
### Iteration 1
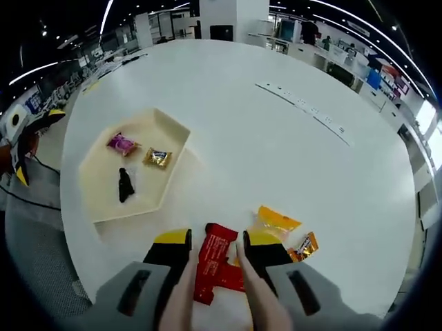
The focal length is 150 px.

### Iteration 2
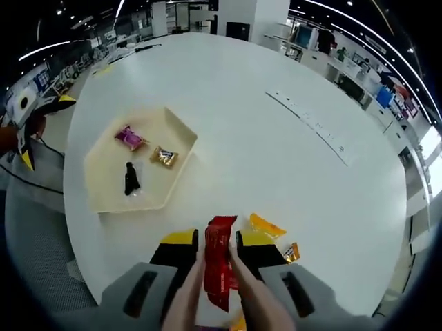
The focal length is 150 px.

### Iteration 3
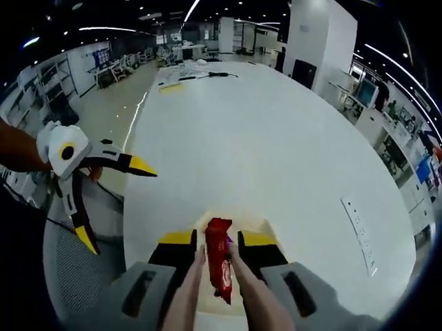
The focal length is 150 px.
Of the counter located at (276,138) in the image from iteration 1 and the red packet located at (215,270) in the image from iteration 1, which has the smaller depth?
the red packet
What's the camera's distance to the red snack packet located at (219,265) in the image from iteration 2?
approximately 9.8 cm
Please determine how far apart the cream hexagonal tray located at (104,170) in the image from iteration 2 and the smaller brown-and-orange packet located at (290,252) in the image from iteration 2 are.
approximately 33.2 cm
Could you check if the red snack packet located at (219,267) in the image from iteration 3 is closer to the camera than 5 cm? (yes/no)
no
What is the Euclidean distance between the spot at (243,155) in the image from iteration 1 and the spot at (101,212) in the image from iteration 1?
approximately 23.8 cm
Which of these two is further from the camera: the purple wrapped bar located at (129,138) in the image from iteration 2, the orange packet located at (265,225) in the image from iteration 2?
the purple wrapped bar
